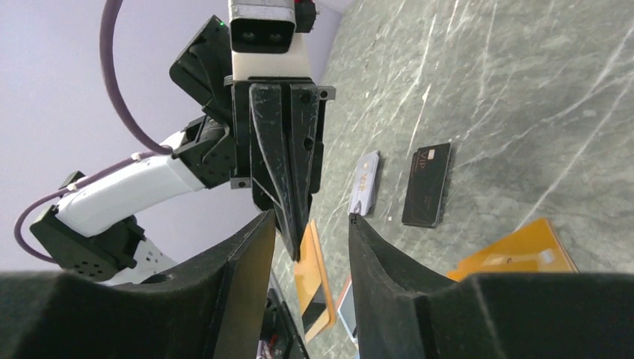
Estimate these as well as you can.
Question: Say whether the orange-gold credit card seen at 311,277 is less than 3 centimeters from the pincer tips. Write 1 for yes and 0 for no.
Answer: 0

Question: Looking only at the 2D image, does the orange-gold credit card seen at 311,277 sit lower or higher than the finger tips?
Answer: lower

